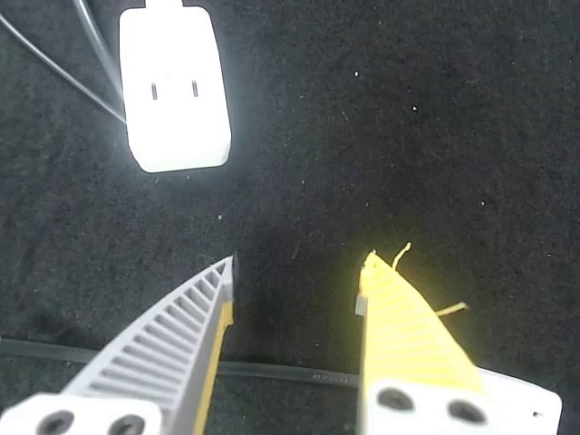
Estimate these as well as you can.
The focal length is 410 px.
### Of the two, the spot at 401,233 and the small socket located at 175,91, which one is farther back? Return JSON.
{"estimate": "spot at 401,233"}

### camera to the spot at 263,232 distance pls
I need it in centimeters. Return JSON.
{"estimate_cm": 14.9}

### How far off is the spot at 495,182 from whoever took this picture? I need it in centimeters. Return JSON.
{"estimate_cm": 17.0}

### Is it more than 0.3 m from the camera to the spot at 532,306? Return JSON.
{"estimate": false}

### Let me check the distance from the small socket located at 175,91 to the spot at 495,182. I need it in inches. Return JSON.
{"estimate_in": 5.1}

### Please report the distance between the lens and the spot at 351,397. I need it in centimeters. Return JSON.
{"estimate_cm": 15.1}

